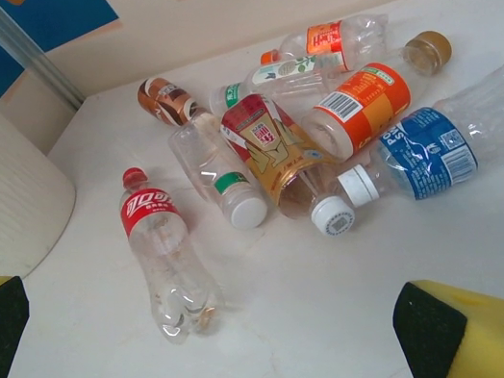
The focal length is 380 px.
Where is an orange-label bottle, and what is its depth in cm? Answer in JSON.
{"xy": [365, 104], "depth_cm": 33.5}
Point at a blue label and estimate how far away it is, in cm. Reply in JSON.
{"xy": [436, 160], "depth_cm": 27.0}
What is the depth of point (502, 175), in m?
0.288
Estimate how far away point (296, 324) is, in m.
0.298
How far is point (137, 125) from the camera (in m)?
0.661
